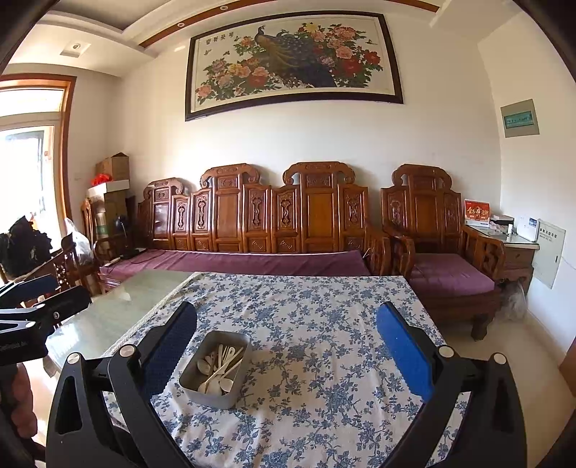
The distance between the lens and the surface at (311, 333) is 0.61 m.
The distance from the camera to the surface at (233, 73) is 1.43 m.
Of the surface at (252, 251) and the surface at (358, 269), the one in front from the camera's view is the surface at (358, 269).
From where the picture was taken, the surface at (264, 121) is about 1.54 m away.
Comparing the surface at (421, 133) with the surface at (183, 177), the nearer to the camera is the surface at (421, 133).
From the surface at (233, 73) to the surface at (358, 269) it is 1.82 m.
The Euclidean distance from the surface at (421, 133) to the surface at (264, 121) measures 1.24 m.
